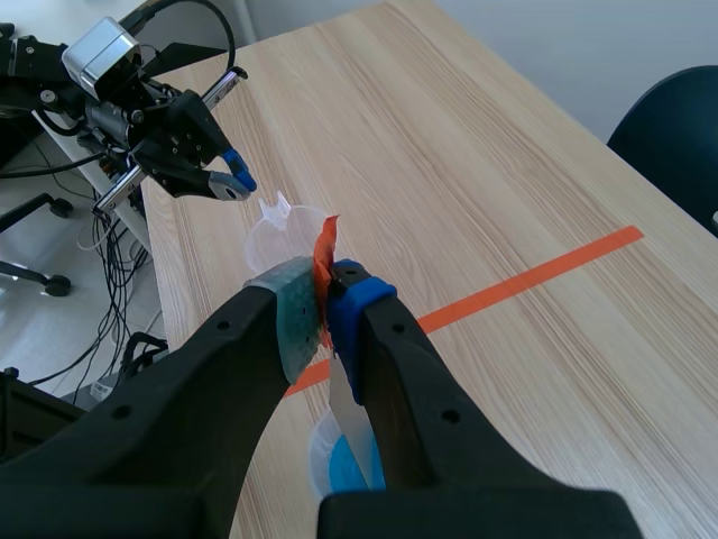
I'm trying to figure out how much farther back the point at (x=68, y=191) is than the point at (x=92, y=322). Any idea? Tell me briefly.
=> Estimated 0.34 m.
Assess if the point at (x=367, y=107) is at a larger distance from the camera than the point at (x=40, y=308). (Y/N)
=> N
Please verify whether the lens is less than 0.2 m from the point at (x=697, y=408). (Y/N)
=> N
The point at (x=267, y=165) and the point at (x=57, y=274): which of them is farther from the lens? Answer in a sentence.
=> The more distant is the point at (x=57, y=274).
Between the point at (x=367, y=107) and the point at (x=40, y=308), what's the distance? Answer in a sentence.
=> My estimate is 1.37 m.
